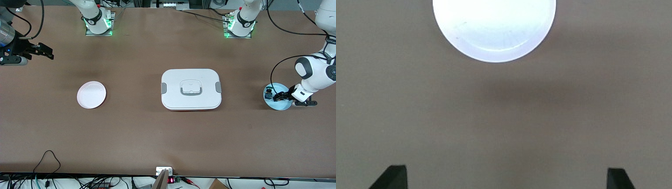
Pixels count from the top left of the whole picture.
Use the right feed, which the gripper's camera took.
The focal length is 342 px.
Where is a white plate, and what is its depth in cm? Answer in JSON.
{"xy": [494, 1], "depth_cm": 52.3}
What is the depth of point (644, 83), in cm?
56.3
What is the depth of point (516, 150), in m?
0.59
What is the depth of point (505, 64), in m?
0.55
